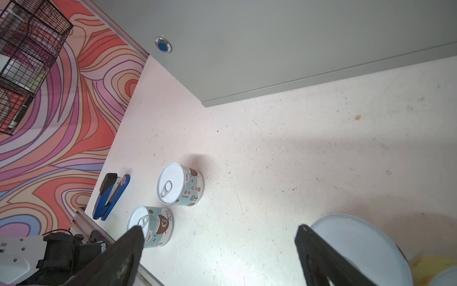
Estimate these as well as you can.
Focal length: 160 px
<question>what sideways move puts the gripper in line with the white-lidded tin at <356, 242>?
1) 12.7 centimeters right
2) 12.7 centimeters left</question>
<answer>1</answer>
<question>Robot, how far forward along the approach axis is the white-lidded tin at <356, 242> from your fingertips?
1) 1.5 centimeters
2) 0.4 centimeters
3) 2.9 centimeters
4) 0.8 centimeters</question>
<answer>3</answer>
